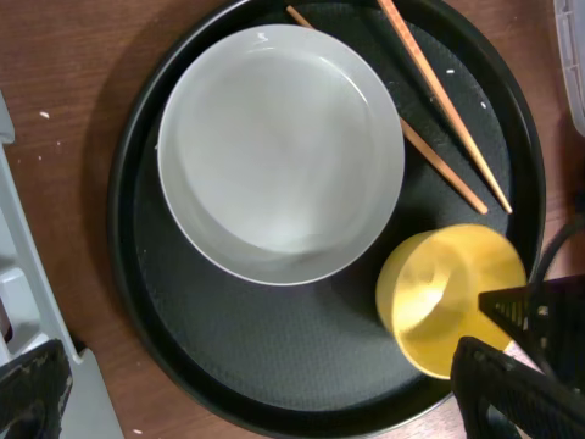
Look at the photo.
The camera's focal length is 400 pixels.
which nearer point <9, 243> or point <469, 206> ... Point <9, 243>.
point <377, 272> range from camera ... 33.9 centimeters.
front-most of point <22, 85>, point <380, 334> ... Point <22, 85>.
measured distance point <234, 264> to point <269, 62> ... 15.1 centimeters.
lens-to-point <269, 62> distance ... 29.3 centimeters.
point <234, 264> z distance from camera ... 28.7 centimeters.
